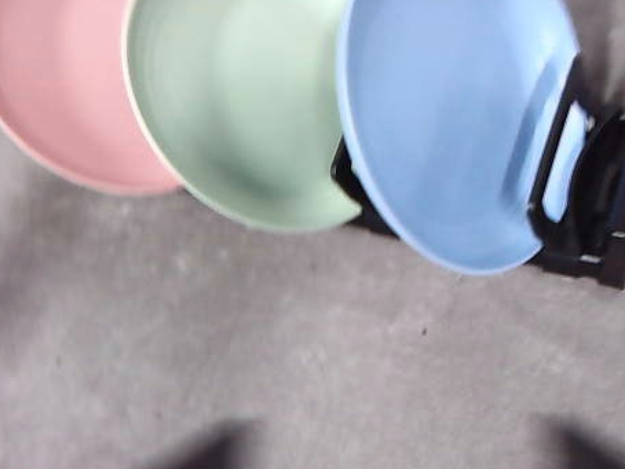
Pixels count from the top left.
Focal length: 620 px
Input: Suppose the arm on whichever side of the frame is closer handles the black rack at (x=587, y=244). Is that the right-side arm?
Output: yes
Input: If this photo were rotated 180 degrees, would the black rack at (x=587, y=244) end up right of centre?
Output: no
